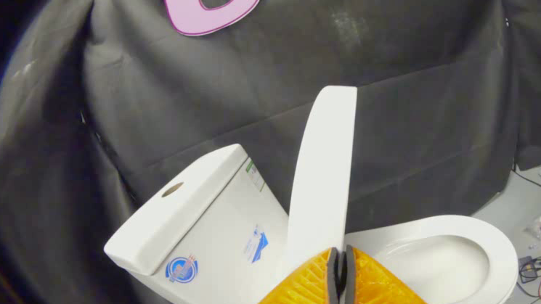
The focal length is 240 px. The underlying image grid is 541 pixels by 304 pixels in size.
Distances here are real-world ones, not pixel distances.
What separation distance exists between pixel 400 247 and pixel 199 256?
1.294 feet

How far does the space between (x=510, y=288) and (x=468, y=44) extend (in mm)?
855

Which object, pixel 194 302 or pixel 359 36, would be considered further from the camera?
pixel 359 36

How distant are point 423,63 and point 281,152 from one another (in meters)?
0.533

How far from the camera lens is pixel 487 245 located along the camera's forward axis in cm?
25.9

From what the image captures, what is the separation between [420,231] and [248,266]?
13.80 inches

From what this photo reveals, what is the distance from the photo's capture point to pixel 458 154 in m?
0.646

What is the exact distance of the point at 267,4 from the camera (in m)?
0.524

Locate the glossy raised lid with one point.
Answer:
(324, 173)

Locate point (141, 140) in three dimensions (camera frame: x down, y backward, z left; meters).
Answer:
(-0.041, -0.630, 0.392)

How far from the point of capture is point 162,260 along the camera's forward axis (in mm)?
235

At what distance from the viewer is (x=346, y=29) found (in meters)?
0.546

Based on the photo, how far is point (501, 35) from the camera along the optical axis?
0.487 metres

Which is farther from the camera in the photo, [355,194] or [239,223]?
[355,194]

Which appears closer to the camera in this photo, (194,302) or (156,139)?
(194,302)

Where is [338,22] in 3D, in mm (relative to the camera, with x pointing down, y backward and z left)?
(-406, -539, -153)

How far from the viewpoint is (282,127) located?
64.3 cm

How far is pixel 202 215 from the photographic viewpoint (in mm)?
324
